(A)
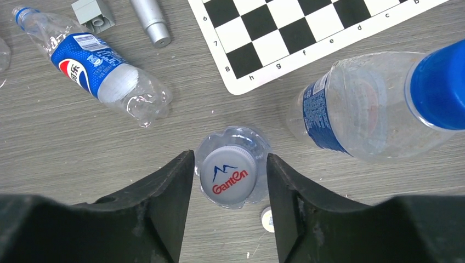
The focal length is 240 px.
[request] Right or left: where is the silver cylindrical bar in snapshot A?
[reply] left
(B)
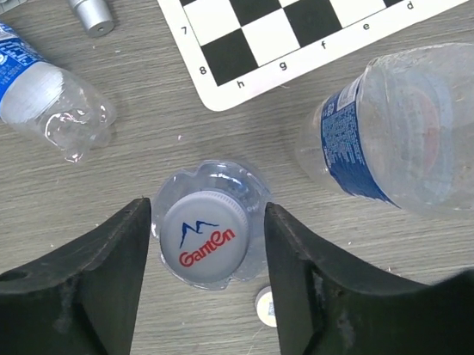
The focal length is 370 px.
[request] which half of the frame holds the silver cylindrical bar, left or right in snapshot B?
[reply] left
